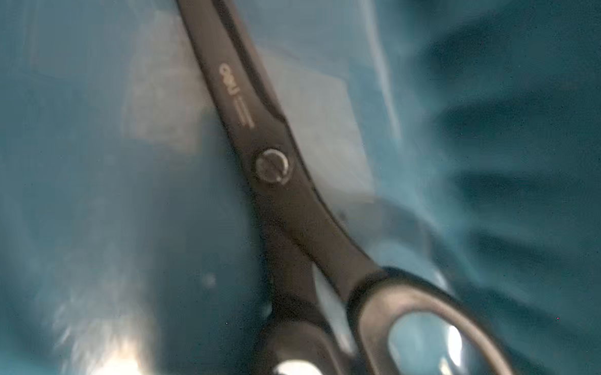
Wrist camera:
depth of the surface at x=294, y=56:
9.2 centimeters
the surface at x=92, y=252 distance from lens:
8.6 centimeters
depth to the surface at x=12, y=282:
8.3 centimeters
sensor-to-surface at x=227, y=36 distance:
7.7 centimeters
